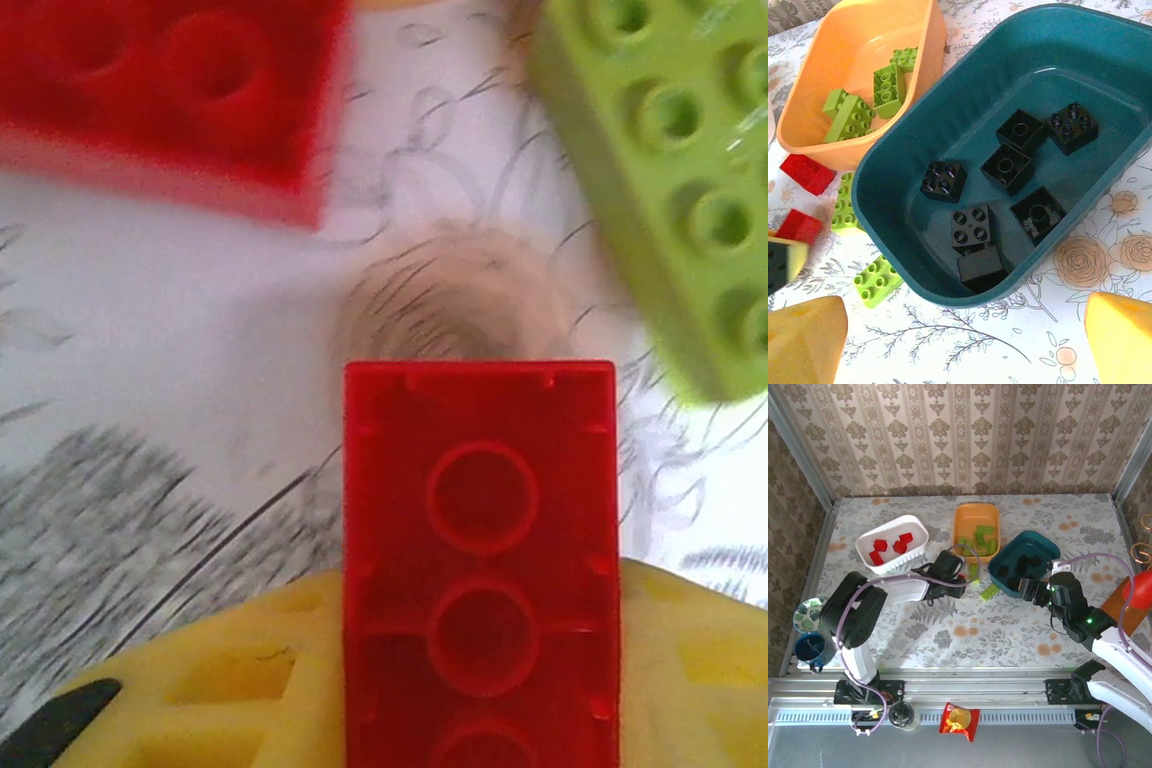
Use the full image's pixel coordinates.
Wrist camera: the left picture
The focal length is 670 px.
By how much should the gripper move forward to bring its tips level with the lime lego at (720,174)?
0.025 meters
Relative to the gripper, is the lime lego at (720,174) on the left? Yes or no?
no
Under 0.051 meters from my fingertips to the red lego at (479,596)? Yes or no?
yes
